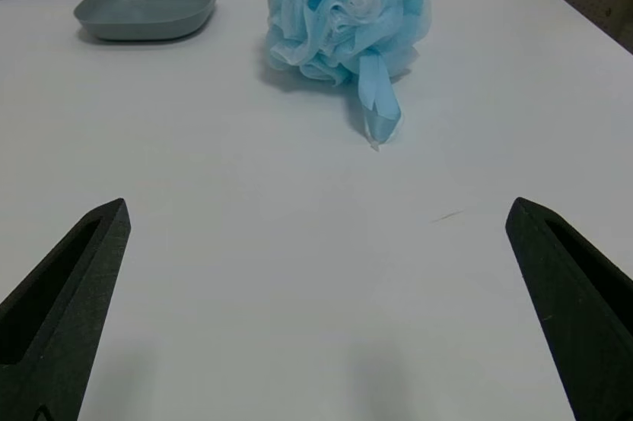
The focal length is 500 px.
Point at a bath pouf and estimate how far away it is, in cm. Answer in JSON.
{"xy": [349, 16], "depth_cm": 32.9}
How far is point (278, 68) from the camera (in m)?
0.407
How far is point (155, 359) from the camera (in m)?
0.215
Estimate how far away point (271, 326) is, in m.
0.225
